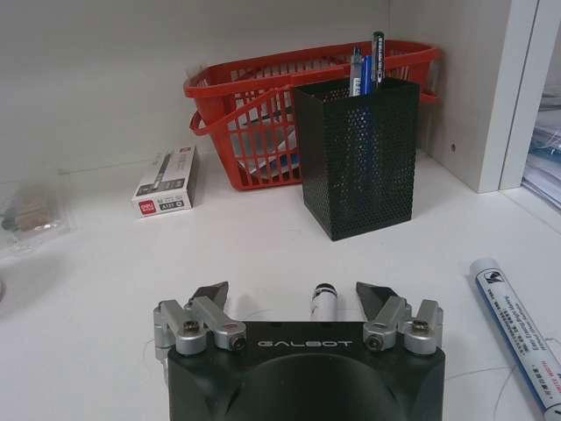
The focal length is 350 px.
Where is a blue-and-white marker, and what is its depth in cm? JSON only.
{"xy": [517, 329], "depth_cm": 16.8}
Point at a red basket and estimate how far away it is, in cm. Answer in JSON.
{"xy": [264, 105], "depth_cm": 31.6}
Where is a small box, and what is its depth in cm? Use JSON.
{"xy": [165, 180], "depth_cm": 37.7}
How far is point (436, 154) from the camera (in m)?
0.37
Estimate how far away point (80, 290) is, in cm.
26.5
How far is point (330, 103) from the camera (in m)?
0.22
